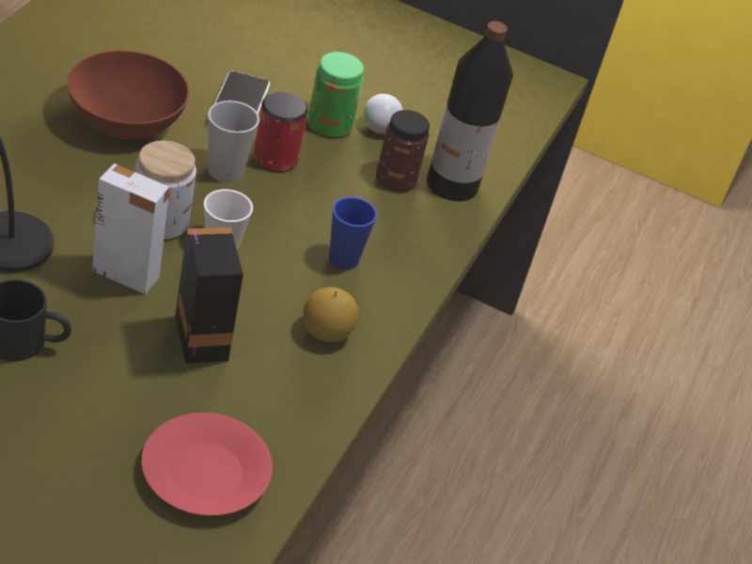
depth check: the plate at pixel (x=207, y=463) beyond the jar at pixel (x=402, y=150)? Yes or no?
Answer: No.
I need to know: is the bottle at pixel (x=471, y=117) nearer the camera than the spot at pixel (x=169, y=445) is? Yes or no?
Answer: No.
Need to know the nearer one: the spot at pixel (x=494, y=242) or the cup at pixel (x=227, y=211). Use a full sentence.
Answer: In the depth comparison of the spot at pixel (x=494, y=242) and the cup at pixel (x=227, y=211), the closer one is the cup at pixel (x=227, y=211).
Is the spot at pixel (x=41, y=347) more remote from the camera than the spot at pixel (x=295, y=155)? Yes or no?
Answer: No.
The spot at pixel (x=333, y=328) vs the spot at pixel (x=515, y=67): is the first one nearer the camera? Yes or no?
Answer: Yes.
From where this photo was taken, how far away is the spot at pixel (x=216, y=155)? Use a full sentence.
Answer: The spot at pixel (x=216, y=155) is at a depth of 7.5 feet.
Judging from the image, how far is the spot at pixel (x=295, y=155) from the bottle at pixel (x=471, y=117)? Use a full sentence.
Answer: The Euclidean distance from the spot at pixel (x=295, y=155) to the bottle at pixel (x=471, y=117) measures 1.0 feet.
